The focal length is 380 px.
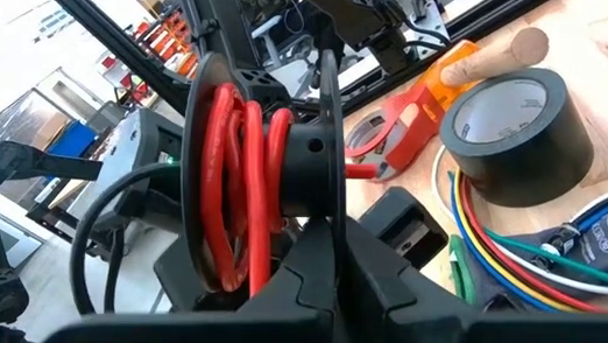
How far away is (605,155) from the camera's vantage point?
322 mm

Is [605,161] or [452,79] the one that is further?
[452,79]

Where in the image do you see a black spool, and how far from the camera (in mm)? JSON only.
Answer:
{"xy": [306, 172], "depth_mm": 102}

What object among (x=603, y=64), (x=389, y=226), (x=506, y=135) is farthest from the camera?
(x=603, y=64)

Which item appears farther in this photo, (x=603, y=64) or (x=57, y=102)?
(x=57, y=102)

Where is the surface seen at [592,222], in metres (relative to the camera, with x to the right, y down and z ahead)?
(0.210, 0.037, 0.276)

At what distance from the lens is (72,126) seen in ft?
10.28

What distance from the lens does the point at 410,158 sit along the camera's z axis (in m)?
0.47

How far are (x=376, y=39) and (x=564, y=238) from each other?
40.0 cm

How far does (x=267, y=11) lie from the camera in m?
2.75

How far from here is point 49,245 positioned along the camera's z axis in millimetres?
4283

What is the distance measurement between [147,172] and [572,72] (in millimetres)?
441

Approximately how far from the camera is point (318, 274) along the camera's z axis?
6.8 centimetres

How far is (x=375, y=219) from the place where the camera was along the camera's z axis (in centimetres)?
18.9

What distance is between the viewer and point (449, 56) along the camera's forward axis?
1.589 ft

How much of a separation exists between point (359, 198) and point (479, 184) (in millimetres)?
178

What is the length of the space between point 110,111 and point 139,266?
1609 millimetres

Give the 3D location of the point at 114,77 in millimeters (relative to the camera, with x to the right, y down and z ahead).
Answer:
(-2217, -1101, 4347)
